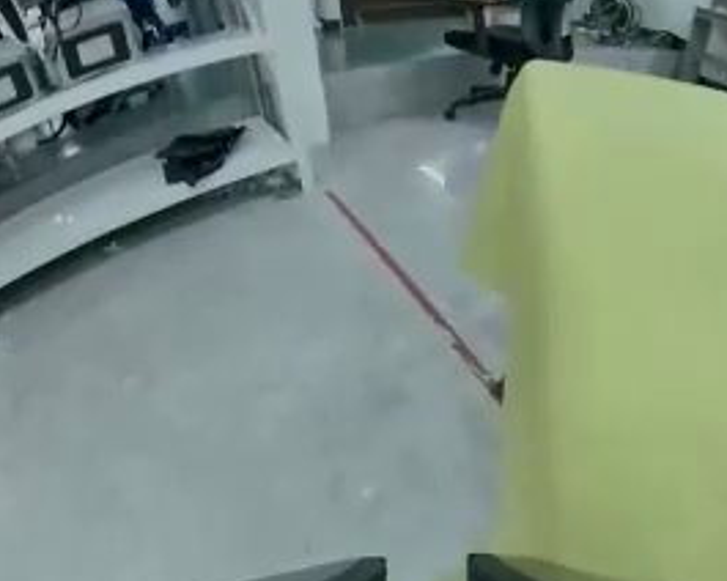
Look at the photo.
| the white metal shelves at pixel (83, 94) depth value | 1.21 metres |
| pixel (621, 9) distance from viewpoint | 2.71 metres |
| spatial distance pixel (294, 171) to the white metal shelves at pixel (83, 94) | 0.84 metres |
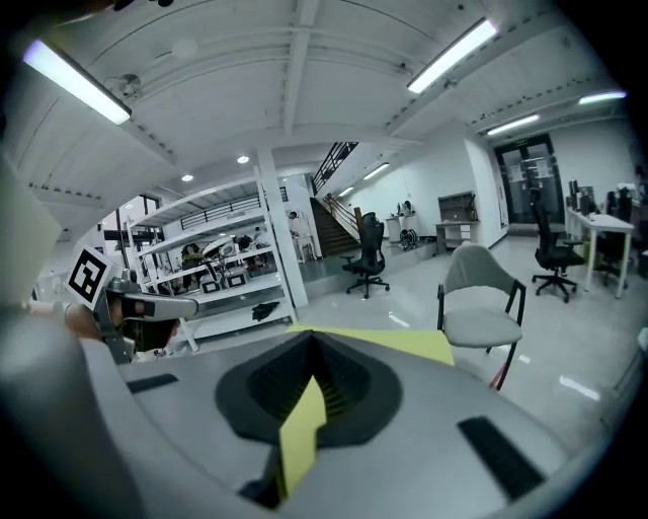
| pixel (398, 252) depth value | 3.05 metres |
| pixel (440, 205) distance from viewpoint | 2.87 metres |
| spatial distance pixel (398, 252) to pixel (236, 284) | 3.10 metres |
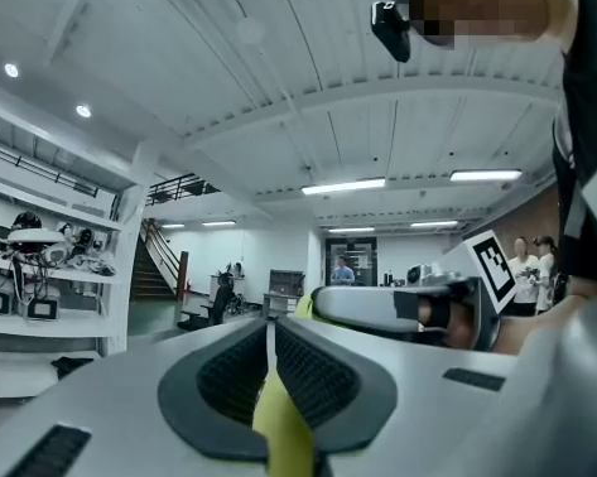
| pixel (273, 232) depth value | 5.02 metres |
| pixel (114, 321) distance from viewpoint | 1.26 metres |
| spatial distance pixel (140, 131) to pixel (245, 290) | 4.27 metres |
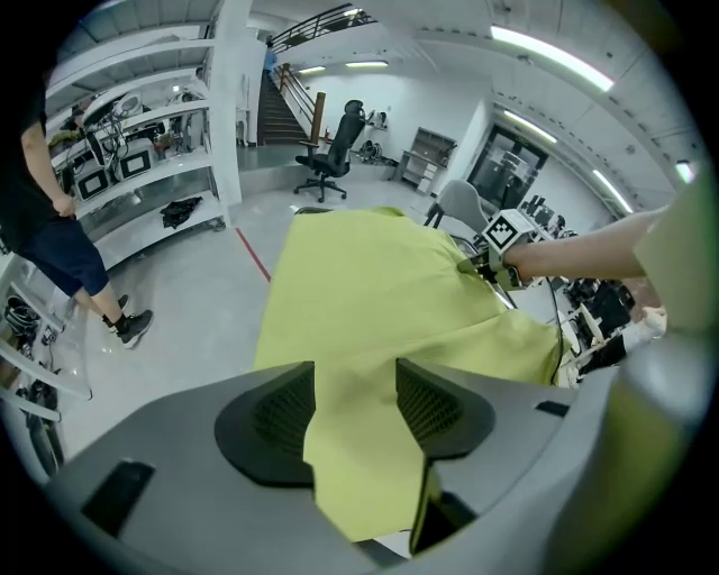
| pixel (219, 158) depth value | 1.10 metres |
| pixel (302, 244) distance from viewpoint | 0.34 metres |
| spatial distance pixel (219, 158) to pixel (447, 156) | 3.78 metres |
